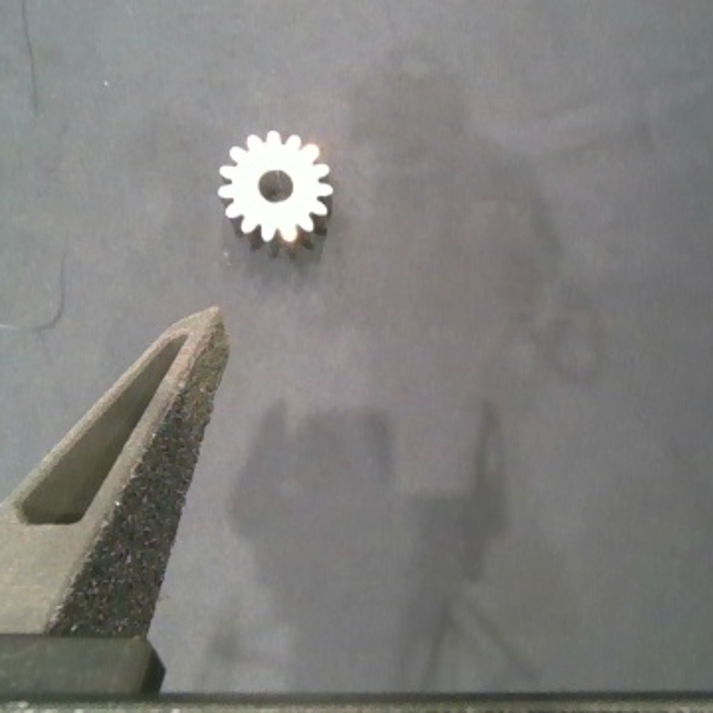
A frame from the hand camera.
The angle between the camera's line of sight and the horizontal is 85°.
